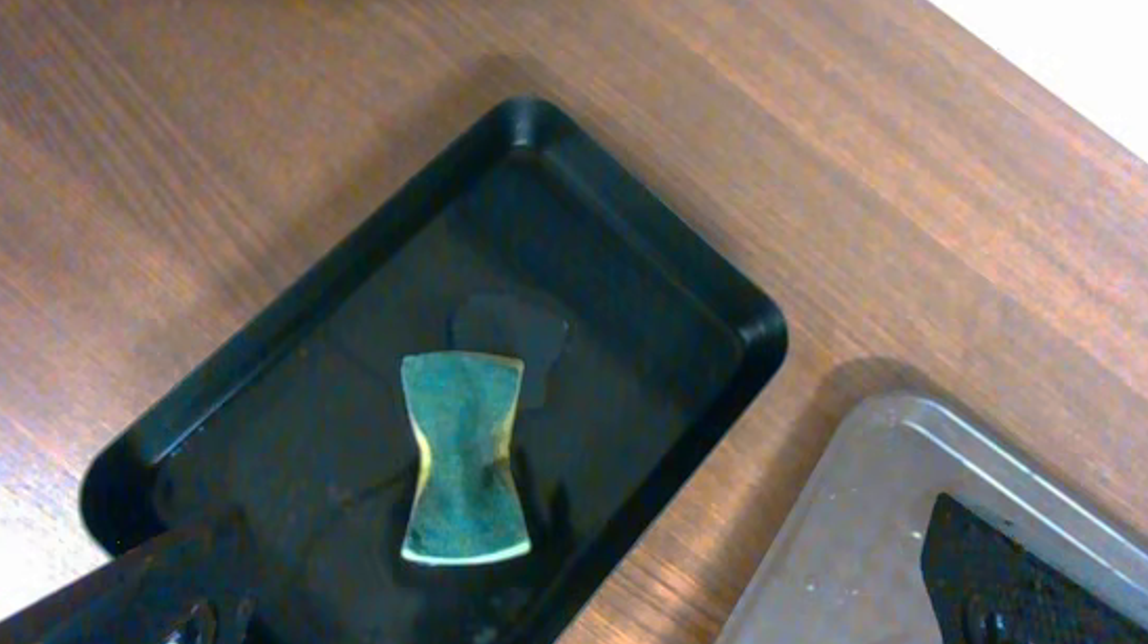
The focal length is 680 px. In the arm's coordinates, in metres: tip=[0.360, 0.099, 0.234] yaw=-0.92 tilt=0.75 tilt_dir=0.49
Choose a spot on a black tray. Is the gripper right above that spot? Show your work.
Black tray: at (615, 273)
Spot straight below the gripper: (518, 506)
Offset right in the picture ≈ 0.048 m
Offset up in the picture ≈ 0.119 m
Picture right, in the arm's axes = (cos(yaw), sin(yaw)) = (cos(-0.92), sin(-0.92)) = (0.606, -0.796)
Picture up, in the arm's axes = (-sin(yaw), cos(yaw)) = (0.796, 0.606)
Move = offset right · picture right + offset up · picture up = 0.048 · (0.606, -0.796) + 0.119 · (0.796, 0.606) = (0.124, 0.034) m
Goal = tip + move = (0.360, 0.099) + (0.124, 0.034) = (0.484, 0.133) m
Length of the move = √(0.124² + 0.034²) = 0.129 m
Lined up (within 0.02 m)? 0.129 ≥ 0.02, so no
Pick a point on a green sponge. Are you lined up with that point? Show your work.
Green sponge: at (464, 454)
Spot straight below the gripper: (518, 506)
Offset right in the picture ≈ -0.024 m
Offset up in the picture ≈ 0.022 m
Picture right, in the arm's axes = (cos(yaw), sin(yaw)) = (cos(-0.92), sin(-0.92)) = (0.606, -0.796)
Picture up, in the arm's axes = (-sin(yaw), cos(yaw)) = (0.796, 0.606)
Move = offset right · picture right + offset up · picture up = -0.024 · (0.606, -0.796) + 0.022 · (0.796, 0.606) = (0.003, 0.032) m
Goal = tip + move = (0.360, 0.099) + (0.003, 0.032) = (0.363, 0.131) m
Length of the move = √(0.003² + 0.032²) = 0.032 m
Lined up (within 0.02 m)? 0.032 ≥ 0.02, so no
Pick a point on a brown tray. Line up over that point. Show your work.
Brown tray: at (930, 548)
Spot straight below the gripper: (518, 506)
Offset right in the picture ≈ 0.047 m
Offset up in the picture ≈ -0.001 m
Picture right, in the arm's axes = (cos(yaw), sin(yaw)) = (cos(-0.92), sin(-0.92)) = (0.606, -0.796)
Picture up, in the arm's axes = (-sin(yaw), cos(yaw)) = (0.796, 0.606)
Move = offset right · picture right + offset up · picture up = 0.047 · (0.606, -0.796) + (-0.001) · (0.796, 0.606) = (0.028, -0.038) m
Goal = tip + move = (0.360, 0.099) + (0.028, -0.038) = (0.388, 0.061) m
Length of the move = √(0.028² + (-0.038)²) = 0.047 m
Lined up before the move (within 0.02 m)? 0.047 ≥ 0.02, so no
